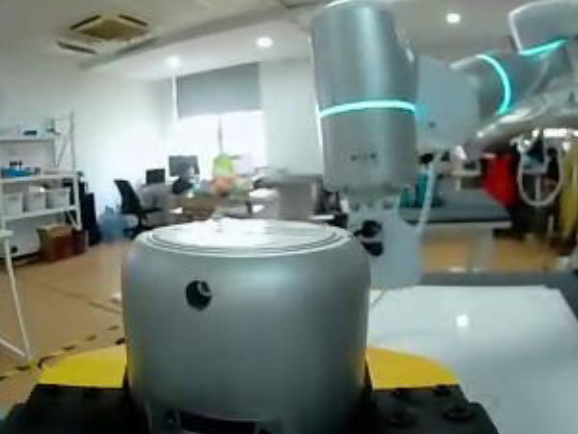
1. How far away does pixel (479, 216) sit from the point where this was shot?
61.5 inches
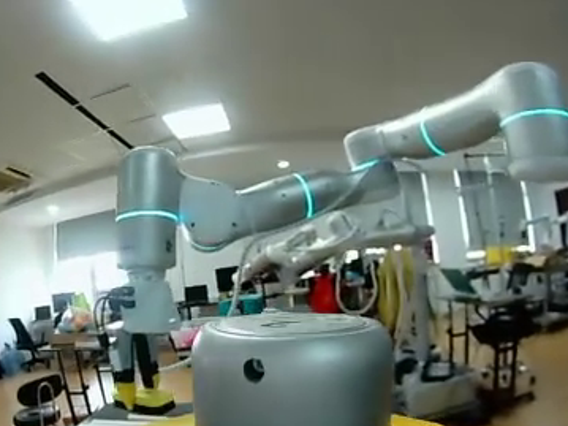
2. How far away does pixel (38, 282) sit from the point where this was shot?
185.3 inches
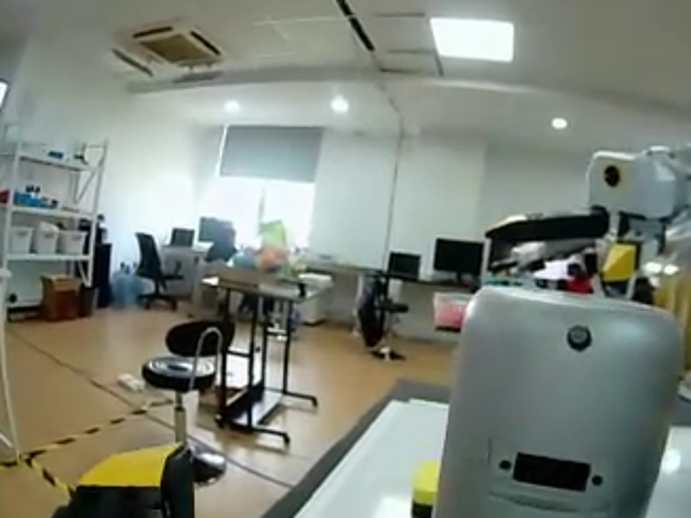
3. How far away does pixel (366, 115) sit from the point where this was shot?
193.9 inches
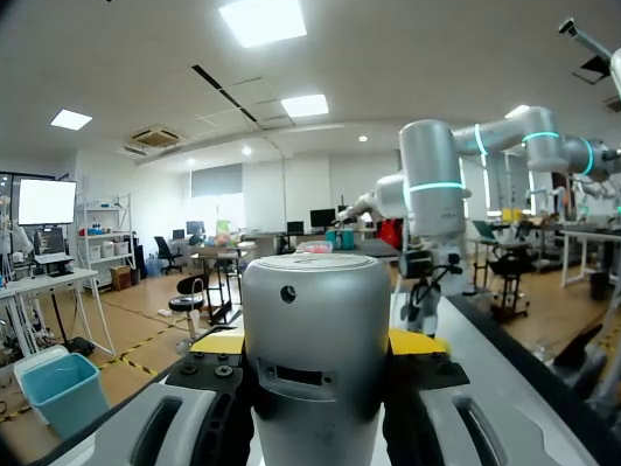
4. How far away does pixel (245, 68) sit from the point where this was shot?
83.2 inches
